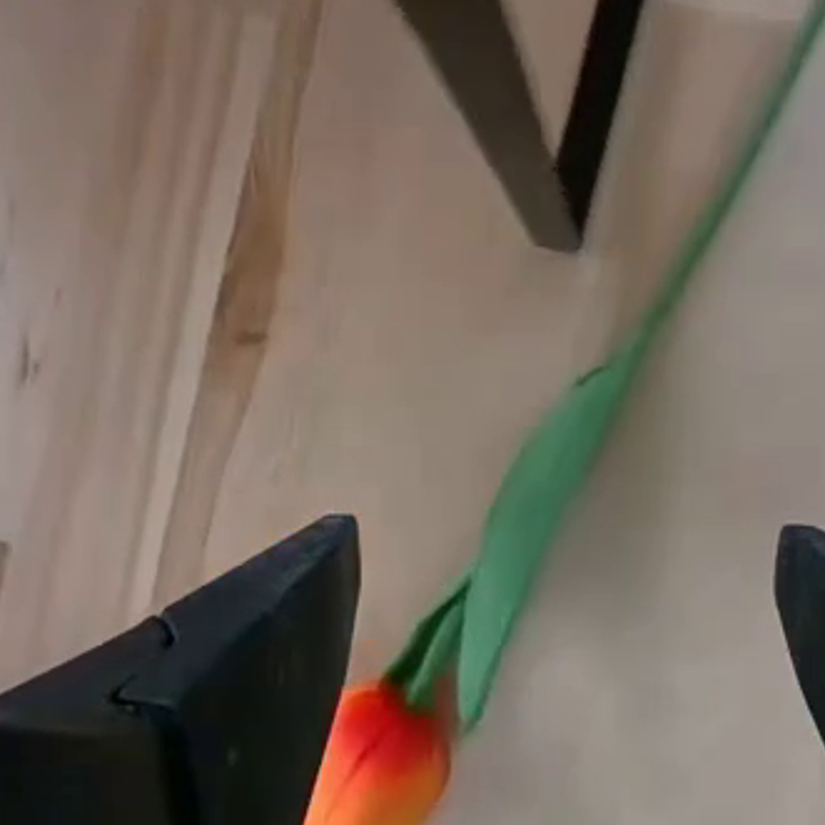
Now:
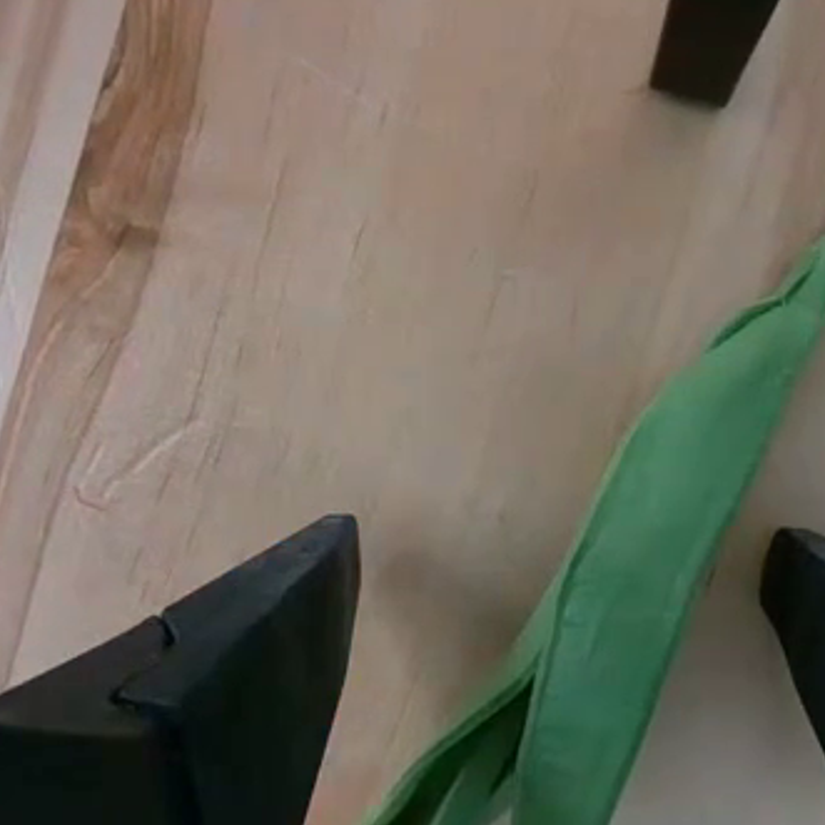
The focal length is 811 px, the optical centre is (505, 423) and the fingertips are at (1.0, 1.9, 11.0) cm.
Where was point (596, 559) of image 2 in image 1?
[492, 545]
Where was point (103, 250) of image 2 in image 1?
[233, 347]
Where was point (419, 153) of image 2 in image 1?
[408, 286]
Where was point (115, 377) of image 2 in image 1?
[245, 419]
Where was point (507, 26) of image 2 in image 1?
[453, 209]
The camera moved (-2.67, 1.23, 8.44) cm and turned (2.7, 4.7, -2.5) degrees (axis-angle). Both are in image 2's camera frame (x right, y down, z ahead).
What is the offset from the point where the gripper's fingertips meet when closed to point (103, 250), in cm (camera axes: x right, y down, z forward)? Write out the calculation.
Match in image 1: (233, 347)
Lens distortion: small
Without the rotation = (233, 347) rotated by (-2.7, -4.7, 2.5) degrees = (161, 370)
Shift in y = 370 − 250 = 120 px
Pixels from centre = 370 − 423 = -53 px
Depth = (focal length × move down − pixels from centre × move ahead) / shift = (811 × 1.23 − (-53) × 8.44) / 120 = (997.53 − (-447.32)) / 120 = 1444.85 / 120 = 12.0 cm
Right of the camera = (x − centre x) × depth / focal length = (103 − 505) × 12.0 / 811 = -5.9 cm
Down from the camera = (y − centre y) × depth / focal length = (250 − 423) × 12.0 / 811 = -2.6 cm
Offset = (right, down, depth) − fingertips = (-5.9, -2.6, 12.0) − (1.0, 1.9, 11.0) = (-6.9, -4.5, 1.0) cm
Between the fingers? no
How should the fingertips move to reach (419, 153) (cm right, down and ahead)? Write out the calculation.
Match in image 1: (408, 286)
Lens distortion: small
Without the rotation = (408, 286) rotated by (-2.7, -4.7, 2.5) degrees = (346, 318)
Shift in y = 318 − 153 = 165 px
Pixels from centre = 318 − 423 = -105 px
Depth = (focal length × move down − pixels from centre × move ahead) / shift = (811 × 1.23 − (-105) × 8.44) / 165 = (997.53 − (-886.2)) / 165 = 1883.73 / 165 = 11.4 cm
Right of the camera = (x − centre x) × depth / focal length = (419 − 505) × 11.4 / 811 = -1.2 cm
Down from the camera = (y − centre y) × depth / focal length = (153 − 423) × 11.4 / 811 = -3.8 cm
Offset = (right, down, depth) − fingertips = (-1.2, -3.8, 11.4) − (1.0, 1.9, 11.0) = (-2.2, -5.7, 0.4) cm
Between the fingers? no
